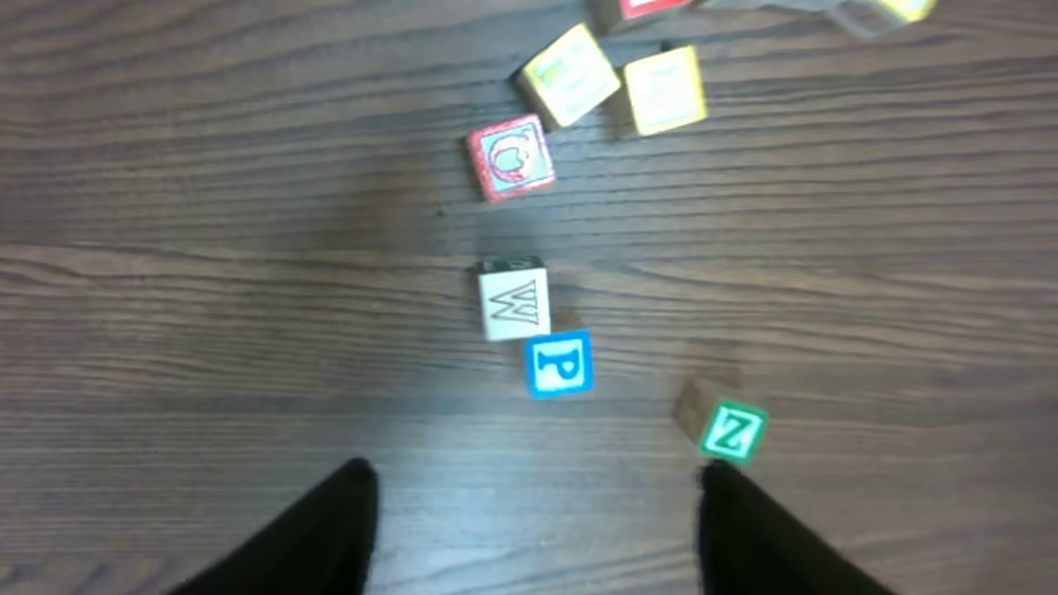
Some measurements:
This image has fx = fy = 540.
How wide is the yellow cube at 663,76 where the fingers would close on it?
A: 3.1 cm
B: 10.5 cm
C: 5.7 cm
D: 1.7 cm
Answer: A: 3.1 cm
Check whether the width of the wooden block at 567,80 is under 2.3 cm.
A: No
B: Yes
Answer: A: No
